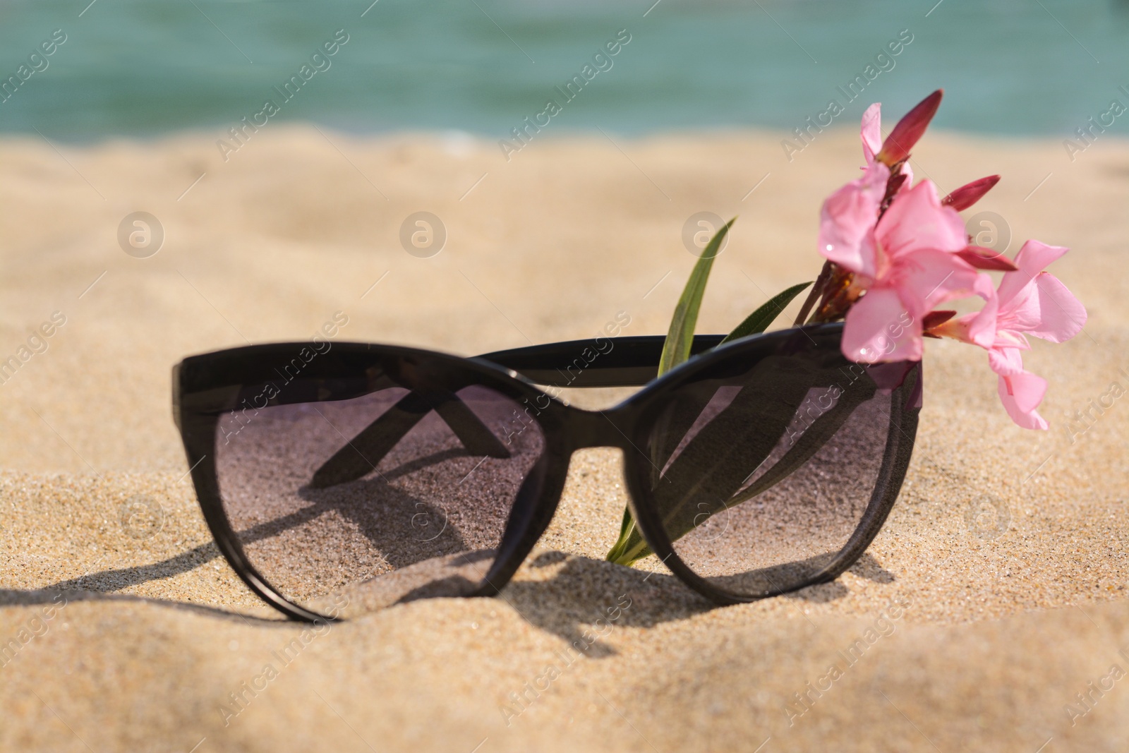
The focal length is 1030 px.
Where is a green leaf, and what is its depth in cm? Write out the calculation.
Location: (667, 363)
Opposite edges: (620, 562), (735, 217)
Span in the image = sqrt((735 - 620)^2 + (562 - 217)^2) = 364 px
Real span: about 7.6 cm
Depth = focal length * real span / span in the image = 1030 * 7.6 / 364 = 21.5 cm
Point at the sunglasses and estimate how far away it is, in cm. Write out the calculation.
Location: (506, 453)
Opposite edges: (195, 470), (912, 447)
Span in the image = sqrt((912 - 195)^2 + (470 - 447)^2) = 717 px
Real span: about 14.2 cm
Depth = focal length * real span / span in the image = 1030 * 14.2 / 717 = 20.4 cm
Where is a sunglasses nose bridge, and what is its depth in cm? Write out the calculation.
Location: (596, 429)
Opposite edges: (568, 425), (626, 432)
Span in the image = sqrt((626 - 568)^2 + (432 - 425)^2) = 58 px
Real span: about 1.1 cm
Depth = focal length * real span / span in the image = 1030 * 1.1 / 58 = 19.5 cm
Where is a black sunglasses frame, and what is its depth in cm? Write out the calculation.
Location: (551, 413)
Opposite edges: (173, 413), (912, 442)
Span in the image = sqrt((912 - 173)^2 + (442 - 413)^2) = 740 px
Real span: about 14.2 cm
Depth = focal length * real span / span in the image = 1030 * 14.2 / 740 = 19.8 cm
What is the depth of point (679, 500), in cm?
20.0
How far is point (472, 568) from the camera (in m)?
0.197
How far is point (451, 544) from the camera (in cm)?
20.3
